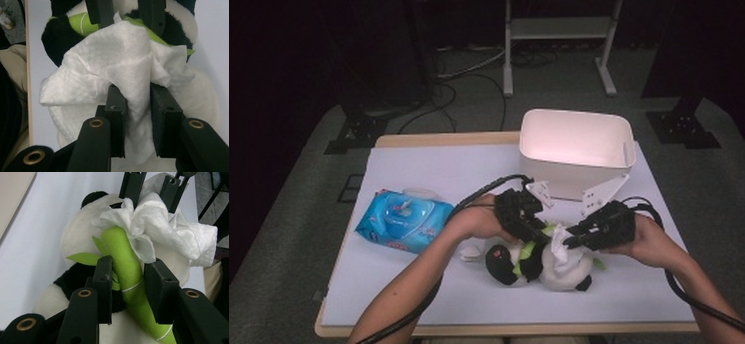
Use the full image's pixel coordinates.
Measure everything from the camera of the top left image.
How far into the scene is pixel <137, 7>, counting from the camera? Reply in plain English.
The z-distance from the camera to pixel <137, 7> is 13.2 centimetres.
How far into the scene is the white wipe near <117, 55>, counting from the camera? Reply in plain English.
The z-distance from the camera to the white wipe near <117, 55> is 7.3 centimetres.
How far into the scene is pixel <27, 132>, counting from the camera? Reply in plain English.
The z-distance from the camera to pixel <27, 132> is 33.6 centimetres.
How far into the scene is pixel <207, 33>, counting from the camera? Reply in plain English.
The z-distance from the camera to pixel <207, 33> is 25.0 centimetres.
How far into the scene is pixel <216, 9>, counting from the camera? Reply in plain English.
The z-distance from the camera to pixel <216, 9> is 26.6 centimetres.
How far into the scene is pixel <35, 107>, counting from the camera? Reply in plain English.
The z-distance from the camera to pixel <35, 107> is 22.6 centimetres.
